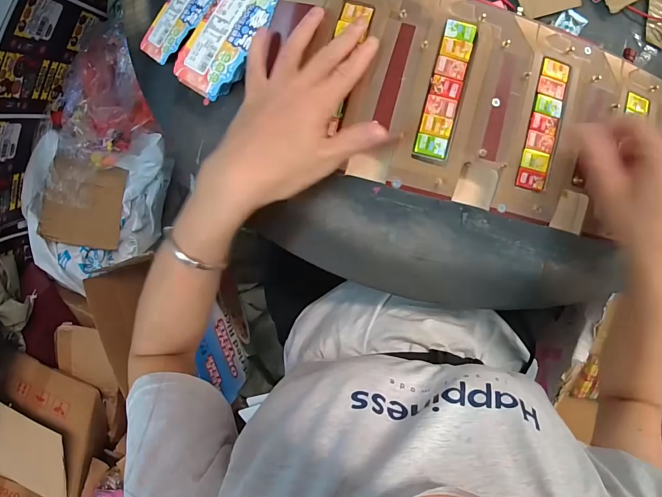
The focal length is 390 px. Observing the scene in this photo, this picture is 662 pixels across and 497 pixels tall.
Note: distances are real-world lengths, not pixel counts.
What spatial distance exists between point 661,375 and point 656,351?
39 mm

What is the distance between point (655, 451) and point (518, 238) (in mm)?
267

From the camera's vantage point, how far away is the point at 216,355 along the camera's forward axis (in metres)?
0.799

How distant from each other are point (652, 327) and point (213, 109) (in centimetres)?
48.4

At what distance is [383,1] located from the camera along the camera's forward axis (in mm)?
288

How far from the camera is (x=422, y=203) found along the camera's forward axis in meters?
0.380

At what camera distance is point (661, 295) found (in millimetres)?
233

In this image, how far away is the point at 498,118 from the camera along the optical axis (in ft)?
0.973

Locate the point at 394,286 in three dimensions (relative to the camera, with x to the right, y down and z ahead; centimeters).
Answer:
(6.6, 4.0, 41.1)

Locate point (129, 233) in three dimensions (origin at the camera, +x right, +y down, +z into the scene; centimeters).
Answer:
(-50.5, -2.5, 87.7)

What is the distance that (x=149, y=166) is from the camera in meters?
0.807

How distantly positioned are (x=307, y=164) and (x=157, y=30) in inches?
11.91

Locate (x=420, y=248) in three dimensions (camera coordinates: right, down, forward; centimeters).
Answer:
(9.1, 0.0, 39.0)

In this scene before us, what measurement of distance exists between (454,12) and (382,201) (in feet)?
0.636

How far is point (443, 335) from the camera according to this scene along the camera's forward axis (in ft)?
1.367

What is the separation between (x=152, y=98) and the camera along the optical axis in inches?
16.25

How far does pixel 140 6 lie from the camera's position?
15.45 inches

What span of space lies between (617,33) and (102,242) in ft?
3.432
